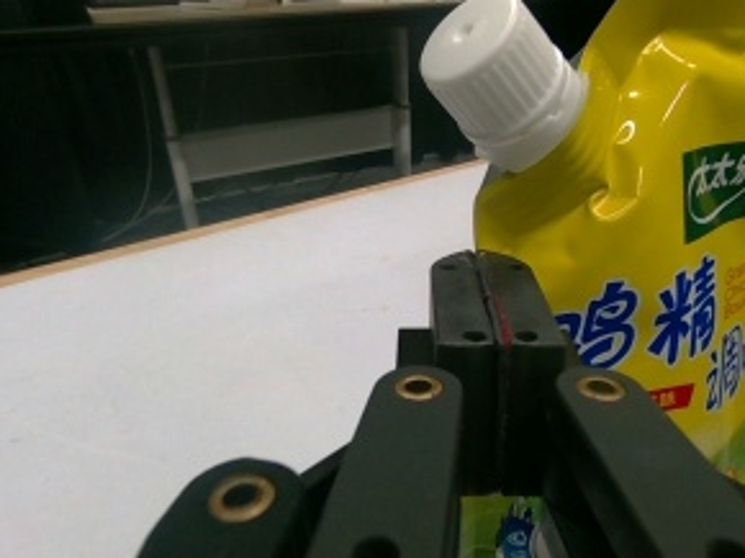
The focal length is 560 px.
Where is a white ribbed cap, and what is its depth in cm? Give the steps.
Position in the image: (502, 81)
Edges: (455, 119), (548, 42)
Size in the image = sqrt((548 - 455)^2 + (119 - 42)^2) = 121 px
Real size ≈ 2.1 cm
Distance from the camera = focal length * real size / size in the image = 560 * 2.1 / 121 = 9.7 cm
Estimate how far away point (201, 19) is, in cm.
106.5
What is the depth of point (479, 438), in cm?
8.1
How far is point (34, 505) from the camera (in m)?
0.256
